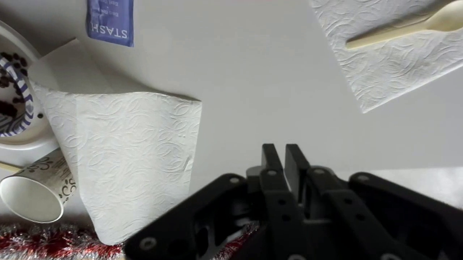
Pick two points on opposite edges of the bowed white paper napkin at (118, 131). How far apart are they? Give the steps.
Actual size ≈ 19.3 cm
Edge pixels: (65, 155), (190, 100)
Apparent size = √((190 - 65)² + (155 - 100)²) = 137 px
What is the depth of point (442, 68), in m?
0.355
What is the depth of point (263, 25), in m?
0.347
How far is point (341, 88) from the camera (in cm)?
38.0
